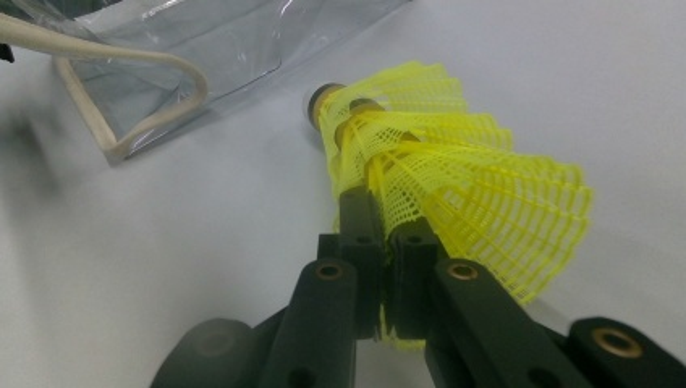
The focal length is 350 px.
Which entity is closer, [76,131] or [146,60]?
[146,60]

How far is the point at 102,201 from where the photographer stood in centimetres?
18.8

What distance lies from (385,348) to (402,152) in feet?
0.208

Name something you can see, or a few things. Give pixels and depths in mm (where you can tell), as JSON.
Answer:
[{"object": "clear bag", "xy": [186, 41]}, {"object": "shuttlecocks", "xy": [437, 170], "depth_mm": 104}]

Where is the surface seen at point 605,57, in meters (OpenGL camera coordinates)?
(0.145, 0.075, -0.192)

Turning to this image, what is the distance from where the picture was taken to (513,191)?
117mm

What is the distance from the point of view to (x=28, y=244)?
7.01 inches

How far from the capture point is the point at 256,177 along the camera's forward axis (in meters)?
0.180

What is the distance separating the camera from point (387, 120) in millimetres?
133

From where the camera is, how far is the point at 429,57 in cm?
22.0

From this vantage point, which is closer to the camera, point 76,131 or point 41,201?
point 41,201

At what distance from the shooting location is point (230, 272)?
14.7cm

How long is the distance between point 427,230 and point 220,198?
124 mm

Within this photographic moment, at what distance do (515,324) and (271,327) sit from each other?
40 mm

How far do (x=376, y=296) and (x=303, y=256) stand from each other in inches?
2.92

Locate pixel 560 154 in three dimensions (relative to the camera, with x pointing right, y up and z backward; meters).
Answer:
(0.098, 0.018, -0.158)

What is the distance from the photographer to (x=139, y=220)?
0.175 meters

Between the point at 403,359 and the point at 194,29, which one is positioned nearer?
the point at 403,359
